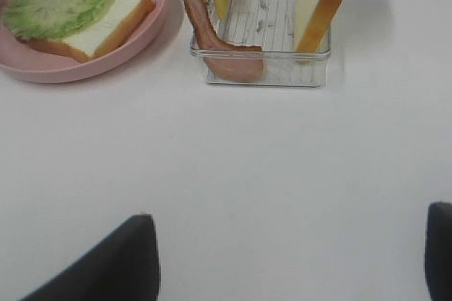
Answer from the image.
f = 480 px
Which way must you shift to be aligned with the bread slice at (101, 38): left or right? left
Please report the distance between the fingertips and the bacon strip at (240, 70). I need it in centimeters. Roughly is fine. Leave out the unit. 36
